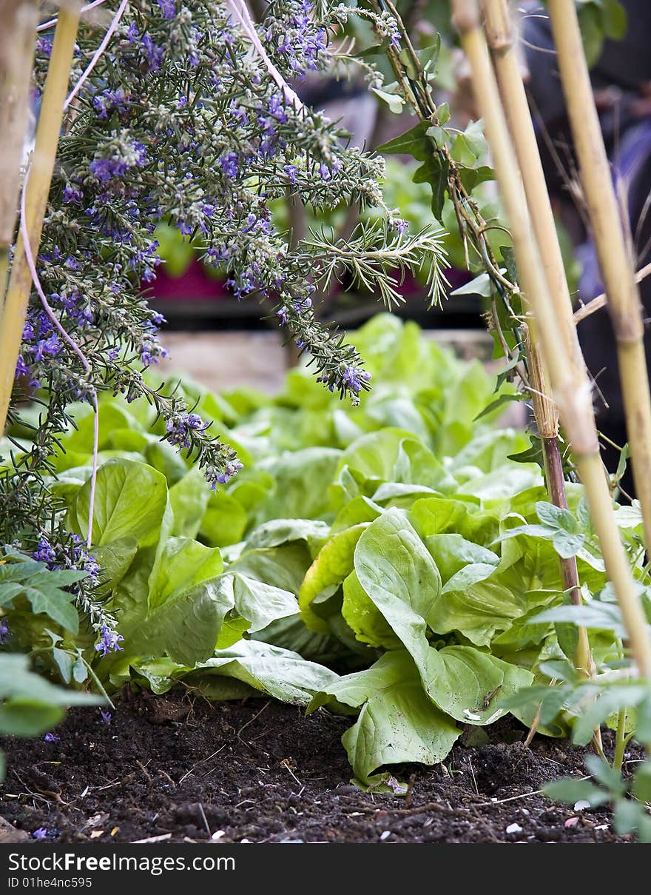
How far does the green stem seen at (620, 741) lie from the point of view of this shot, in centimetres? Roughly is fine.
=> 100 cm
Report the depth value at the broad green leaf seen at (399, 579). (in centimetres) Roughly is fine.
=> 110 cm
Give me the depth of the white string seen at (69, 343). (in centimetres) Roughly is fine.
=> 98 cm
